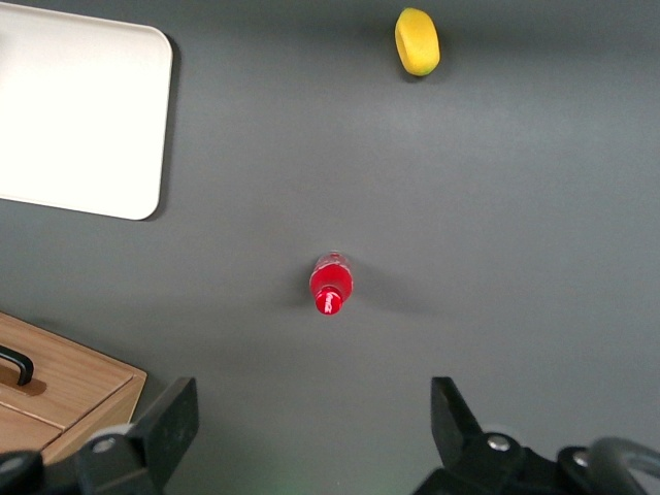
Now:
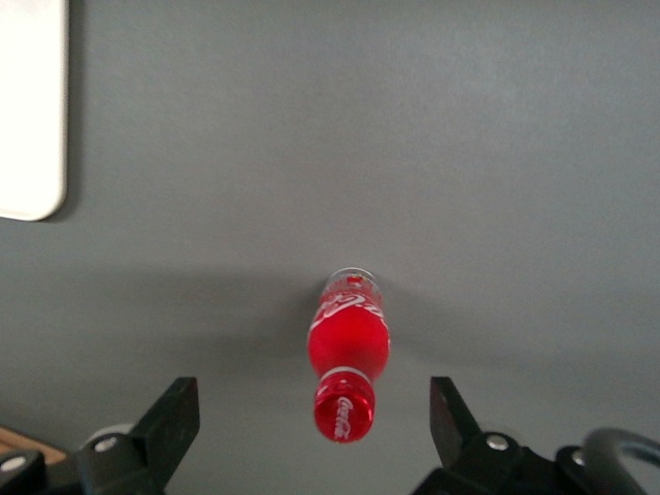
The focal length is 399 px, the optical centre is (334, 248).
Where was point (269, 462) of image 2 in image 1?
[279, 372]
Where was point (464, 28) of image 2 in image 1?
[398, 114]
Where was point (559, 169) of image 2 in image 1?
[452, 195]
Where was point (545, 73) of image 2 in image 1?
[443, 141]
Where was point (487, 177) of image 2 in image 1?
[411, 198]
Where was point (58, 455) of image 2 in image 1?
[144, 368]
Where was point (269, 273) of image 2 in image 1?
[283, 253]
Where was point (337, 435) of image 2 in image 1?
[324, 306]
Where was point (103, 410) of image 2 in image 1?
[174, 339]
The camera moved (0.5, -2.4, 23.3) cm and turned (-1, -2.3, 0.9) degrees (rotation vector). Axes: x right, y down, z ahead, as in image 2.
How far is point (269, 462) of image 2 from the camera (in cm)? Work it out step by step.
Match in image 1: (279, 372)
Lens distortion: small
Without the rotation = (279, 372) rotated by (1, 2.3, -0.9) degrees = (297, 365)
Disparity in y = 365 - 462 = -97 px
Pixels from centre = 365 - 248 = 117 px
Depth = (focal length * move down - pixels from centre * move ahead) / disparity = (399 * (-2.4) - 117 * 23.3) / (-97) = (-957.6 - 2726.1) / (-97) = -3683.7 / (-97) = 38.0 cm
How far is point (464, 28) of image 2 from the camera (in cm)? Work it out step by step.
Match in image 1: (398, 114)
Lens distortion: small
Without the rotation = (398, 114) rotated by (1, 2.3, -0.9) degrees = (413, 104)
Disparity in y = 104 - 28 = 76 px
Pixels from centre = 104 - 248 = -144 px
Depth = (focal length * move down - pixels from centre * move ahead) / disparity = (399 * (-2.4) - (-144) * 23.3) / 76 = (-957.6 - (-3355.2)) / 76 = 2397.6 / 76 = 31.5 cm
